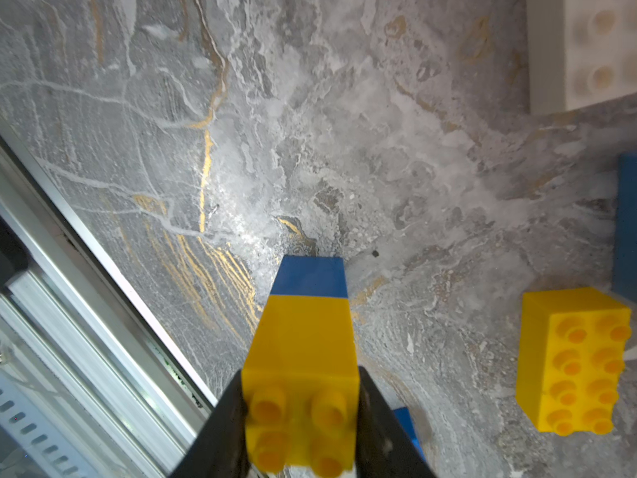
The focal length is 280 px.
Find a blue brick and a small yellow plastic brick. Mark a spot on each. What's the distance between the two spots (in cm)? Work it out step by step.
Blue brick: at (309, 275), depth ~ 12.7 cm
Small yellow plastic brick: at (575, 334), depth ~ 12.6 cm
Gap in the image plane ~ 12.5 cm
Depth gap = 12.7 - 12.6 = 0.1 cm
Straight-line distance = sqrt(gap in the image plane**2 + depth gap**2) = sqrt(12.5**2 + 0.1**2) = 12.5 cm
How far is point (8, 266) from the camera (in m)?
0.152
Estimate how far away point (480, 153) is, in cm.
12.7
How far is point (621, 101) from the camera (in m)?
0.117
